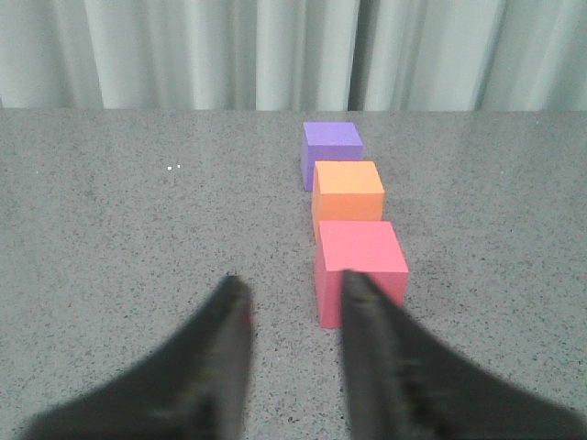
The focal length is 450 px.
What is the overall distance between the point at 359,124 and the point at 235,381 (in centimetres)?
61.2

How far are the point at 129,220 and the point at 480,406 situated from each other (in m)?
0.439

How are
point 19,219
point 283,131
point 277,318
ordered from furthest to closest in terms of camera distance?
point 283,131 > point 19,219 > point 277,318

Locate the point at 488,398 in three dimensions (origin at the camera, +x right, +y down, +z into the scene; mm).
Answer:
(28, 29, 65)

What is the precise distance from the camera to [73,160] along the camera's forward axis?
21.66 inches

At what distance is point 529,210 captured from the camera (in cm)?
49.7

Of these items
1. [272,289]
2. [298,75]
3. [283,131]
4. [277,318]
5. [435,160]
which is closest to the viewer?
[277,318]

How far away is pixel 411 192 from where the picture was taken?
0.522 meters

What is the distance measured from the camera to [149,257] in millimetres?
411

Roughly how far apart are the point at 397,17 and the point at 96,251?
512 mm

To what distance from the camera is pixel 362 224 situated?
364mm

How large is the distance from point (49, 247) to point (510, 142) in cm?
58.7

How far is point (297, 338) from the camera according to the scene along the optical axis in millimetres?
342

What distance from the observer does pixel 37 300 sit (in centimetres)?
36.4

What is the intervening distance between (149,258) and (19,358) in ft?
0.413

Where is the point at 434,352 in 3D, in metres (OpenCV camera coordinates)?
(0.024, 0.027, 0.079)

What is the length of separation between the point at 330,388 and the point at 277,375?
0.038m

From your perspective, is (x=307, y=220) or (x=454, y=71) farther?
(x=454, y=71)

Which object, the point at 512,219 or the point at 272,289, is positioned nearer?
the point at 272,289

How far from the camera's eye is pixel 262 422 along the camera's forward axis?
0.287 meters

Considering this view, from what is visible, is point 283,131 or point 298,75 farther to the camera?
point 298,75

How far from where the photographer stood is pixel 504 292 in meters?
0.392

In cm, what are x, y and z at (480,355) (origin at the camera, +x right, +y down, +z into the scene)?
(13.8, 11.6, 33.7)
